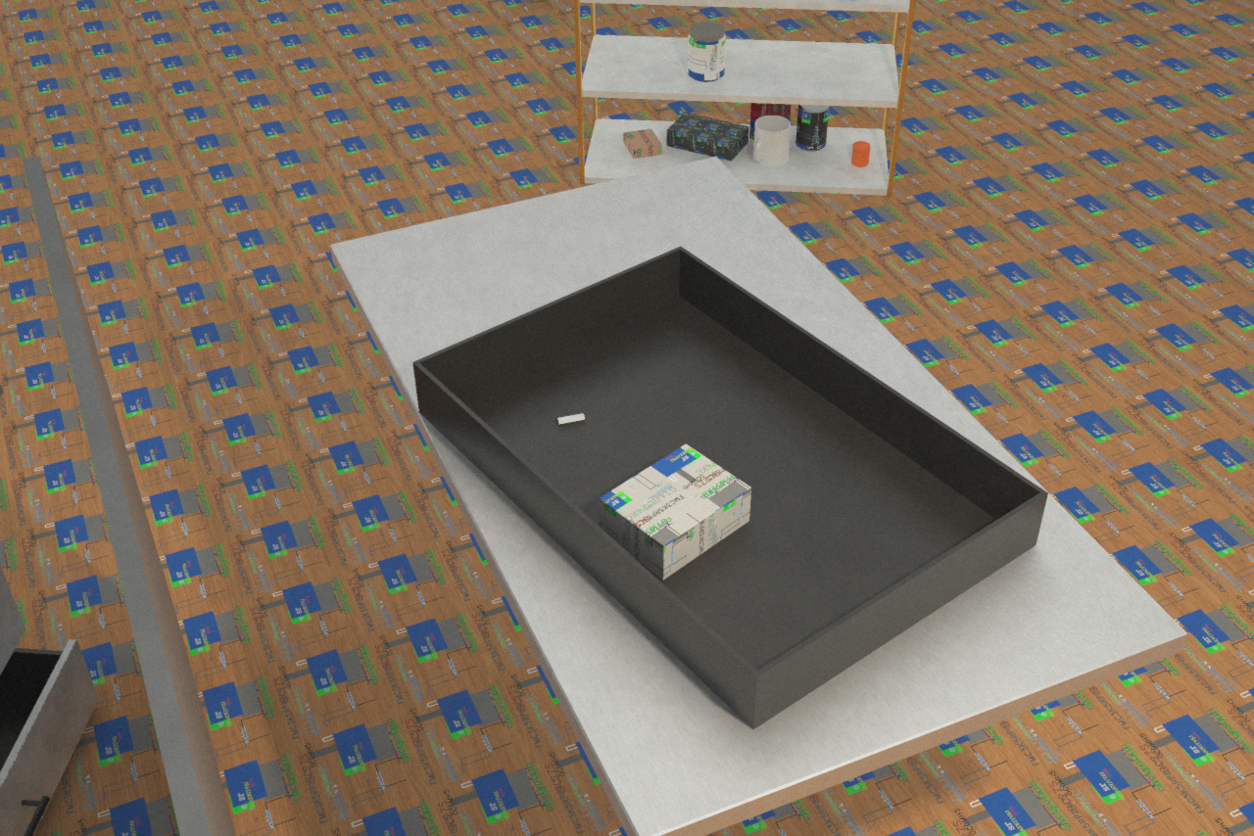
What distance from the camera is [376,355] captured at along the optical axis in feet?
9.658

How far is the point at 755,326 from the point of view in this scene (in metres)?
1.798

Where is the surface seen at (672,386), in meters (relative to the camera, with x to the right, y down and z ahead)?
(0.055, -0.039, 1.762)

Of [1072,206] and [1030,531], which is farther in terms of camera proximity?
[1072,206]

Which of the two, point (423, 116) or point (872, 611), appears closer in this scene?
point (872, 611)

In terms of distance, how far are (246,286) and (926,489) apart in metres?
1.949

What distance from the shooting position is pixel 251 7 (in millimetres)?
4271

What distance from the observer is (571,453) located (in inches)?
65.63

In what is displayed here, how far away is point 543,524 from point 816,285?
0.579m

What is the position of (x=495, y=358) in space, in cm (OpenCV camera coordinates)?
(-15.9, -7.2, 175.8)

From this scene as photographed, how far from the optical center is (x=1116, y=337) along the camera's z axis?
297.0 cm

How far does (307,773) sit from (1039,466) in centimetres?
140.1

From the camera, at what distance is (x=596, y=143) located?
3.584 m

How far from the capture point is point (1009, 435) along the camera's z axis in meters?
2.733

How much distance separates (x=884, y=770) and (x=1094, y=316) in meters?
1.292

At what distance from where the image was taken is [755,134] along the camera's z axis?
11.363ft

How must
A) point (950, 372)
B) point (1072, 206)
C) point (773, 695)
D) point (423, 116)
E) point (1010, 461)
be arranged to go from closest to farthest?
point (773, 695), point (1010, 461), point (950, 372), point (1072, 206), point (423, 116)

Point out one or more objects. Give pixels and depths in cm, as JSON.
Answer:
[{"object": "box", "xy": [675, 510], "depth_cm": 151.8}]
